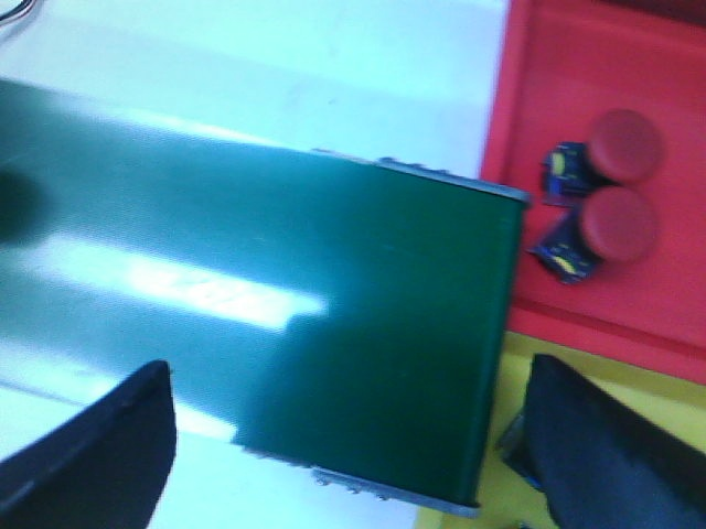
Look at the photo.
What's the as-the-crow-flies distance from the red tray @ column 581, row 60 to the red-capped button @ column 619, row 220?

5.8 in

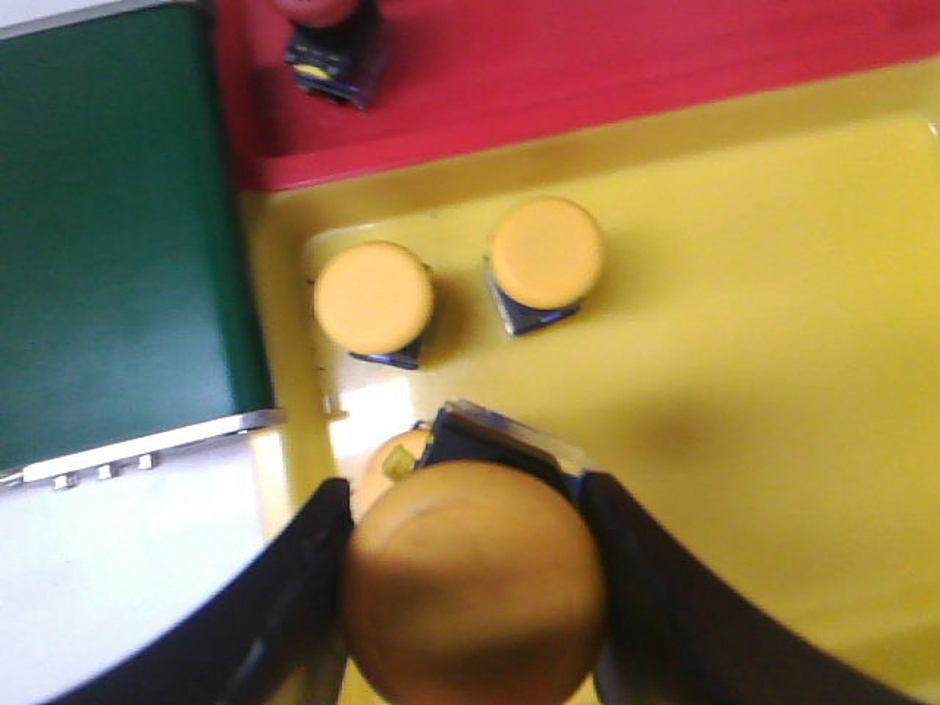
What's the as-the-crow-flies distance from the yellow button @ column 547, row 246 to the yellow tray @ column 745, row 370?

4.8 in

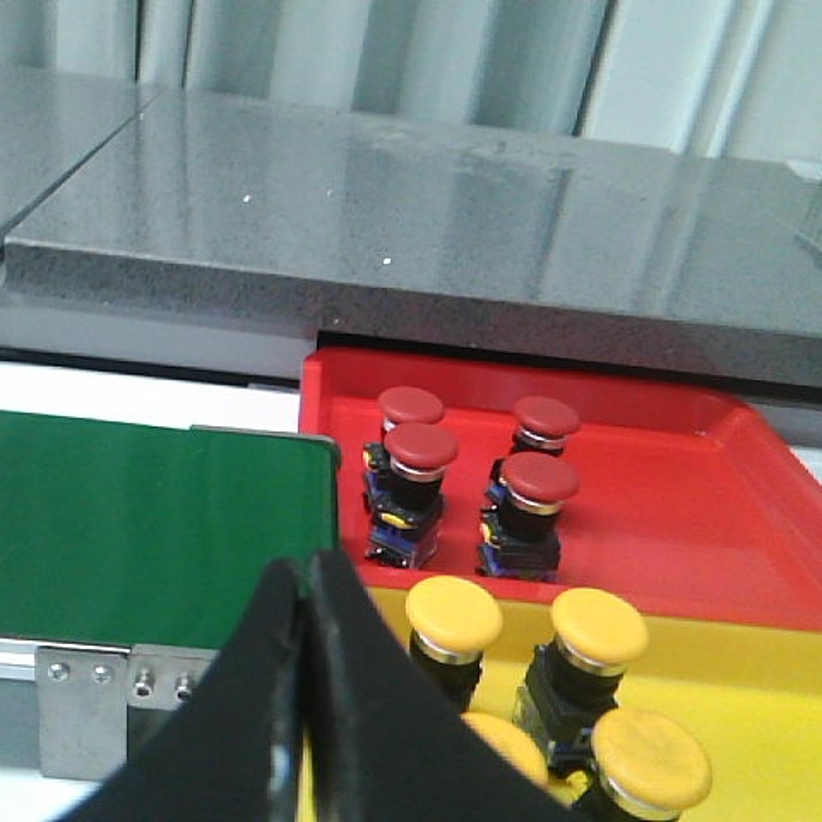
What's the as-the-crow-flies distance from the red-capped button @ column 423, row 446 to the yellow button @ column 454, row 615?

4.7 in

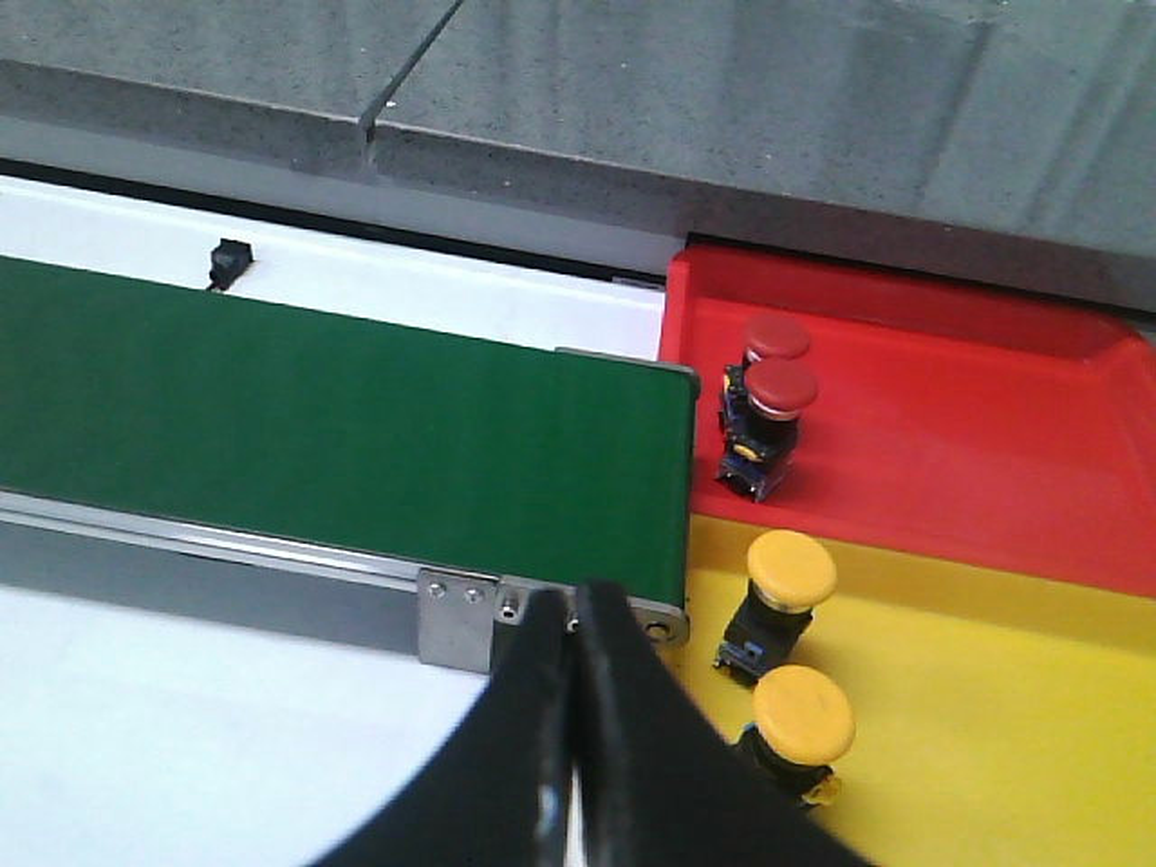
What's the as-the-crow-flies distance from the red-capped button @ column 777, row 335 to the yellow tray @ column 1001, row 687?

8.2 in

